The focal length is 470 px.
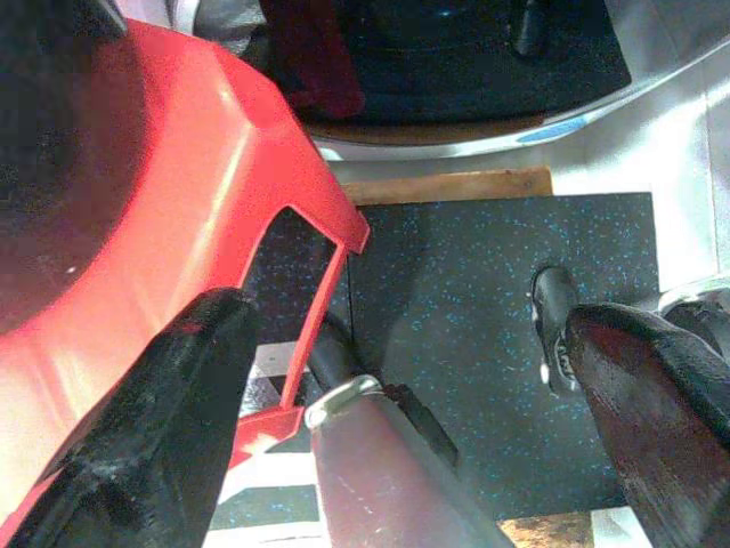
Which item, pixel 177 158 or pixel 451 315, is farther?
pixel 451 315

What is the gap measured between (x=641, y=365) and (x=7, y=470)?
11.57 inches

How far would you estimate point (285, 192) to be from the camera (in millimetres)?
309

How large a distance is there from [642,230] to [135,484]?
80.6 centimetres

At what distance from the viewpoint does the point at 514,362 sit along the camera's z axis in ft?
2.272

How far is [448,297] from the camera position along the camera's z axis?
2.256 feet

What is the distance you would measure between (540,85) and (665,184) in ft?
0.864

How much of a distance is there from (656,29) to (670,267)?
1.175 feet

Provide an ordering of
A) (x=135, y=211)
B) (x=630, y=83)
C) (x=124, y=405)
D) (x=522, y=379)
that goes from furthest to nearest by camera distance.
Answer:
(x=522, y=379)
(x=630, y=83)
(x=135, y=211)
(x=124, y=405)

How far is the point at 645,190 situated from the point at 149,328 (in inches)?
30.34

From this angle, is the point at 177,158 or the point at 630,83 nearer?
the point at 177,158

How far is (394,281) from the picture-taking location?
68.5cm

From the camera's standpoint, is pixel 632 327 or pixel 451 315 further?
pixel 451 315

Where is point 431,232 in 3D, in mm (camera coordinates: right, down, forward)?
(94, -55, 688)

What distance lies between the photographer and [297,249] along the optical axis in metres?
0.678

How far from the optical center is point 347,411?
0.315m

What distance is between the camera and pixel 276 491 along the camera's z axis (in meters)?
0.674

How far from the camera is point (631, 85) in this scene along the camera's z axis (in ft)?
1.838

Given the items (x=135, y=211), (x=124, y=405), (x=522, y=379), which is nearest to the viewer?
(x=124, y=405)

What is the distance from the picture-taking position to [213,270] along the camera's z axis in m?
0.246

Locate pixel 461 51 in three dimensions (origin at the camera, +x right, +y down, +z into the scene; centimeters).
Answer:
(12.7, -29.8, 63.3)

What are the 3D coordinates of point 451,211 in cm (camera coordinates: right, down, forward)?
(12.3, -8.6, 69.1)

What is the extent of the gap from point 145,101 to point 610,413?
251mm
